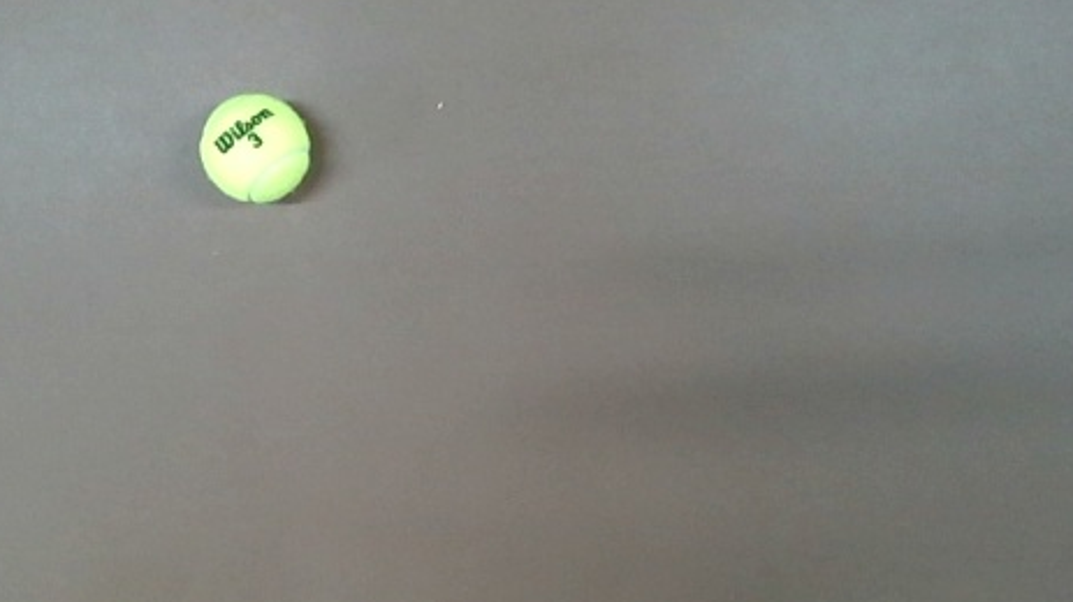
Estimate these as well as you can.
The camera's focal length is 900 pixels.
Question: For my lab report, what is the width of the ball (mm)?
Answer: approximately 70 mm

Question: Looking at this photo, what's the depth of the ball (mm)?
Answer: approximately 549 mm

